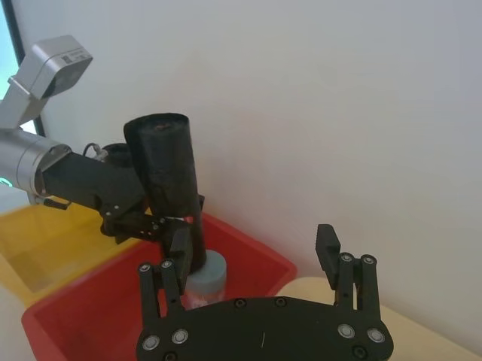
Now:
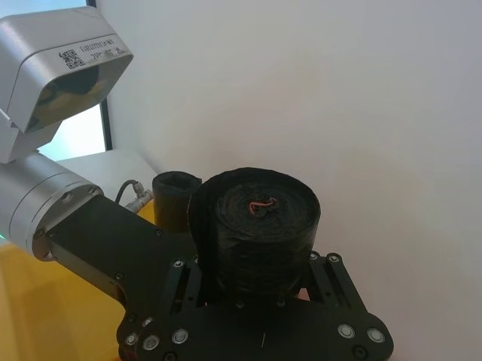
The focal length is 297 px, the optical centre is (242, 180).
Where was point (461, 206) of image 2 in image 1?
[290, 130]
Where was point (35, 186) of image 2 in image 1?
[29, 147]
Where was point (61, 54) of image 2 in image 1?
[62, 57]
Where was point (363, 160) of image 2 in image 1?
[241, 116]
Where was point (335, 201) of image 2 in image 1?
[232, 148]
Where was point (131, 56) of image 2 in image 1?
[92, 58]
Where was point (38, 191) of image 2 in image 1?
[31, 149]
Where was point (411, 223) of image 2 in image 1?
[272, 148]
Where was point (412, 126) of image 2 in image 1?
[260, 90]
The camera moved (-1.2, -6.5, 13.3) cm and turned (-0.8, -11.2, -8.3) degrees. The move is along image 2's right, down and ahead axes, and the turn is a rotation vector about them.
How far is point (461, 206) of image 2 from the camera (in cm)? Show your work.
In image 1: (290, 130)
Lens distortion: small
Corrected for the turn = (290, 130) rotated by (0.8, 11.2, 8.3) degrees = (360, 135)
Disparity in x = 360 - 461 = -101 px
Pixels from centre = 360 - 242 = 118 px
Depth = (focal length × move right - pixels from centre × move ahead) / disparity = (297 × (-1.2) - 118 × 13.3) / (-101) = (-356.4 - 1569.4) / (-101) = -1925.8 / (-101) = 19.1 cm
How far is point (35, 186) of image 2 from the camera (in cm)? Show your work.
In image 1: (29, 147)
Lens distortion: small
Corrected for the turn = (29, 147) rotated by (0.8, 11.2, 8.3) degrees = (113, 123)
Disparity in x = 113 - 35 = 78 px
Pixels from centre = 113 - 242 = -129 px
Depth = (focal length × move right - pixels from centre × move ahead) / disparity = (297 × (-1.2) - (-129) × 13.3) / 78 = (-356.4 - (-1715.7)) / 78 = 1359.3 / 78 = 17.4 cm
